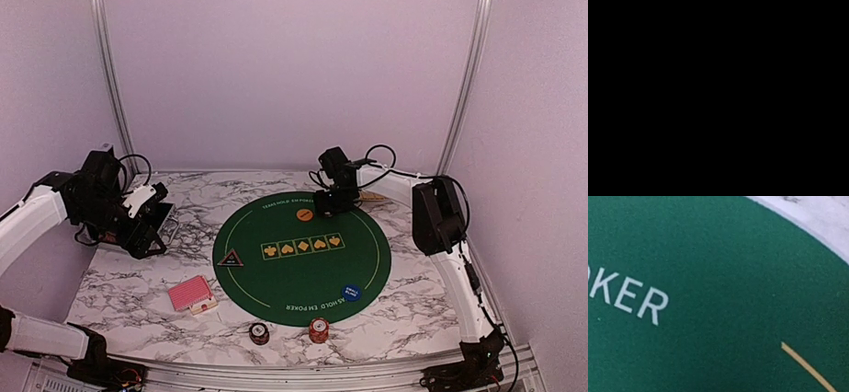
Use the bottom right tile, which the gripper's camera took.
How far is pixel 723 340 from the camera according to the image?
0.10 m

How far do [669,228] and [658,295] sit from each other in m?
0.02

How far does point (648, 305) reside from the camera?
3.95 inches

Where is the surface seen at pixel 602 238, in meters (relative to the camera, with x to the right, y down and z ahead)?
(-0.040, -0.020, 0.105)

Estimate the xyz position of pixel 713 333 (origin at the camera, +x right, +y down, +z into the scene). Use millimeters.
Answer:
(-1, 12, 99)

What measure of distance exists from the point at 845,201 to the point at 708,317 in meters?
0.07

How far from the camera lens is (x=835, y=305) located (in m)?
0.10

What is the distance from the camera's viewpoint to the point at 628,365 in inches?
3.80

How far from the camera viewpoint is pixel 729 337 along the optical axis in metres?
0.10

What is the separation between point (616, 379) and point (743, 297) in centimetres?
4.8

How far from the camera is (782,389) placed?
9.6cm

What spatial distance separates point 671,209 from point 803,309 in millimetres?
55

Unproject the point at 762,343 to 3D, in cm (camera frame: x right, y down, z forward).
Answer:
(1.4, 1.5, 9.8)

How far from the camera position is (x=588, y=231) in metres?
0.10

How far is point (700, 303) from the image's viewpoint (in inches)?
3.96

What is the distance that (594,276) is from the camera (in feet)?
0.34
